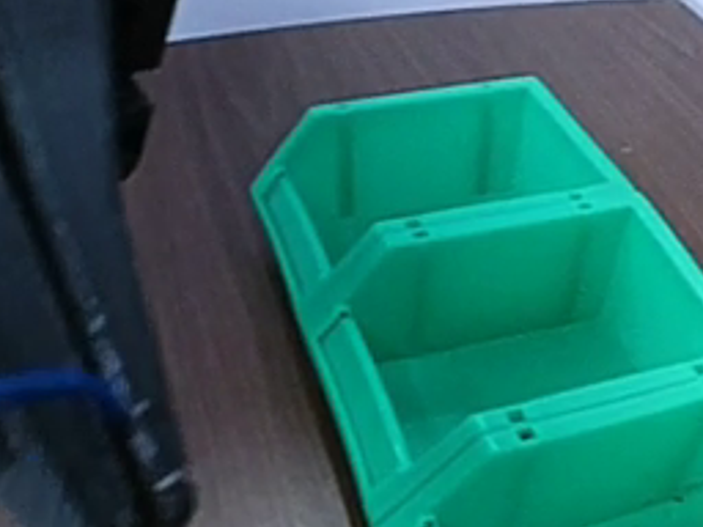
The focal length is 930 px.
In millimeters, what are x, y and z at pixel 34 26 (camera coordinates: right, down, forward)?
(-34, -26, 95)

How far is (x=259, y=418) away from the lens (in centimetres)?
45.2

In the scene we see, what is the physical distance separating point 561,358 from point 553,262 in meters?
0.055

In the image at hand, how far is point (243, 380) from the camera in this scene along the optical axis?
0.469 m

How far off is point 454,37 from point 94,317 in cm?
70.5

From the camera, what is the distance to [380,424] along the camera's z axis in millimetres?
393

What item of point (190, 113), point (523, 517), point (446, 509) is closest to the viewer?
point (446, 509)

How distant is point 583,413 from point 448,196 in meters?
0.243

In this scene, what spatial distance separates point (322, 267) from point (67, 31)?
0.370 meters

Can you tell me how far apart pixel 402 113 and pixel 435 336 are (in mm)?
135

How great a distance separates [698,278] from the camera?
0.419m

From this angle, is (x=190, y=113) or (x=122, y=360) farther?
(x=190, y=113)

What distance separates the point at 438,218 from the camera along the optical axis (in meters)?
0.444

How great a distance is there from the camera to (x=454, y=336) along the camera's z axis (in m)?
0.480

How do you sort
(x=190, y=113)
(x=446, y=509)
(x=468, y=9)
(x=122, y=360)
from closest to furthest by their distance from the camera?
(x=122, y=360)
(x=446, y=509)
(x=190, y=113)
(x=468, y=9)

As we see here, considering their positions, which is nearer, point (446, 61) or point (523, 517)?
point (523, 517)

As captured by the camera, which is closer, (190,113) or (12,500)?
(12,500)

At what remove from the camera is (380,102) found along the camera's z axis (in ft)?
1.724

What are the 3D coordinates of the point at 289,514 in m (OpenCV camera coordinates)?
(-0.026, 0.113, 0.410)

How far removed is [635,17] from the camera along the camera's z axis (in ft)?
2.640

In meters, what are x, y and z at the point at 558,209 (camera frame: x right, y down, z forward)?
(0.102, -0.027, 0.451)

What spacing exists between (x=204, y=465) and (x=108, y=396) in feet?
1.165

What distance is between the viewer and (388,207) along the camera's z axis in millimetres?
567
